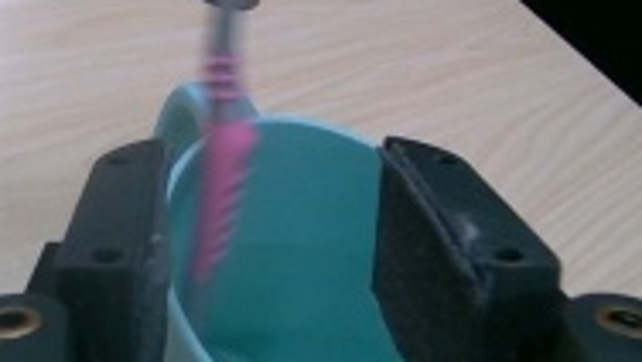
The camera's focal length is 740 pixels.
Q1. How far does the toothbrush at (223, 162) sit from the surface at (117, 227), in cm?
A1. 7.5cm.

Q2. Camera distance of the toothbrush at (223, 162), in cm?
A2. 15.4cm.

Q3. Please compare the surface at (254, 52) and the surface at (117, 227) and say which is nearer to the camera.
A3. The surface at (117, 227).

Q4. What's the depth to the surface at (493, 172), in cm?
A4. 39.7cm.

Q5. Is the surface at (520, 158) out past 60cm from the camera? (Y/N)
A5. N.

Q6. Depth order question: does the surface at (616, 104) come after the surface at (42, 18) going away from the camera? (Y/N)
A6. Y.

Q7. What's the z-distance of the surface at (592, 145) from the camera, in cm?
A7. 46.3cm.

